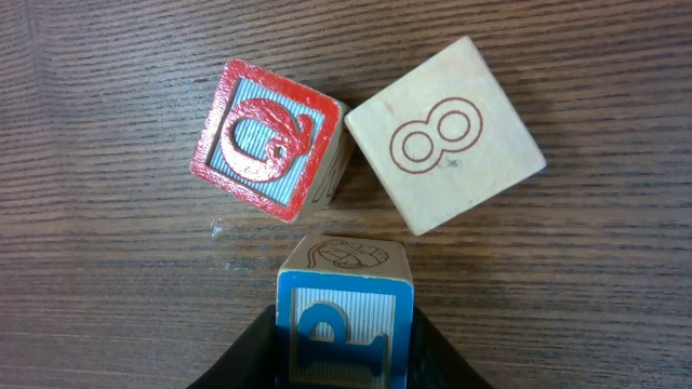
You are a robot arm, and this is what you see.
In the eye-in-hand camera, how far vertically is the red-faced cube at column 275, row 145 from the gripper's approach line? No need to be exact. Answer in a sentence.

From the hand camera's perspective, the red-faced cube at column 275, row 145 is offset from the gripper centerline by 48 millimeters up.

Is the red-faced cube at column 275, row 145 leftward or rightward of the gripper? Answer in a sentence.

From the hand's current position, the red-faced cube at column 275, row 145 is to the left.

